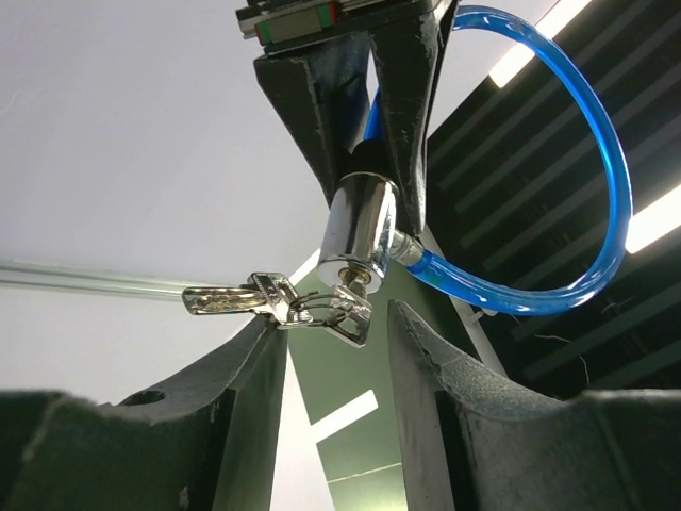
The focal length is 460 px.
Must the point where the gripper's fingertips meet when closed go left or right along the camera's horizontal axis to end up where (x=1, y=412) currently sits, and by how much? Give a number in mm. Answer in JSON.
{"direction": "left", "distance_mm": 24}

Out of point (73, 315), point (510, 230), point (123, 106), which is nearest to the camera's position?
point (123, 106)

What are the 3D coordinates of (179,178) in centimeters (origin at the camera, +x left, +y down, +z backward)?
(24.1, -11.5, -68.8)

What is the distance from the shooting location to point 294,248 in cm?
92.9

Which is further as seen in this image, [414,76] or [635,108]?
[635,108]

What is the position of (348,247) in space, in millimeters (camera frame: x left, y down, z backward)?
(-3, -3, -159)

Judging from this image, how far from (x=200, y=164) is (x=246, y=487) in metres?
0.654

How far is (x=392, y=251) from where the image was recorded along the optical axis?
18.1 centimetres

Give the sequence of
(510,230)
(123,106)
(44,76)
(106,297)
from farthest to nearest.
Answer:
(510,230)
(106,297)
(123,106)
(44,76)

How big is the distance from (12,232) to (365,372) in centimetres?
173.1

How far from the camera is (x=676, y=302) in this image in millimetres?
2054

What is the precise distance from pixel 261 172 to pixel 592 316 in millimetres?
2156

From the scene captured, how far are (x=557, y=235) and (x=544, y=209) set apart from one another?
0.512 ft

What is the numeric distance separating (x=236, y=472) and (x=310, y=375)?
2203 millimetres

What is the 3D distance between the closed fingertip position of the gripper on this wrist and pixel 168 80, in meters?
0.516

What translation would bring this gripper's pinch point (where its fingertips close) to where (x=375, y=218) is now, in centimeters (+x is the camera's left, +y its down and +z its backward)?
(-1.3, -3.0, -1.6)

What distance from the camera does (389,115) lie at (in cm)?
16.2

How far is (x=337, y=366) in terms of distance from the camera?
7.196 ft

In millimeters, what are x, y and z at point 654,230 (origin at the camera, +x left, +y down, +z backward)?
(-1422, -113, -2057)

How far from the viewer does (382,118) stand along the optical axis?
0.165m

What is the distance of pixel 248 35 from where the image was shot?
0.166 m

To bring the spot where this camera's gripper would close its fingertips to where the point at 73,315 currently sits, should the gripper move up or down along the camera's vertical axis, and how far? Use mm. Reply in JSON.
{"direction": "down", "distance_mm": 82}

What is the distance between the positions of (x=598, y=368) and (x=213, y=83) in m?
2.411

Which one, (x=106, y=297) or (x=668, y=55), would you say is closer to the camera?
(x=106, y=297)

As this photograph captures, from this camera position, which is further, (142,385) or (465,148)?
(465,148)

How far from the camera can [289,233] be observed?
885 millimetres

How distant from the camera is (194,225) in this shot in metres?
0.778
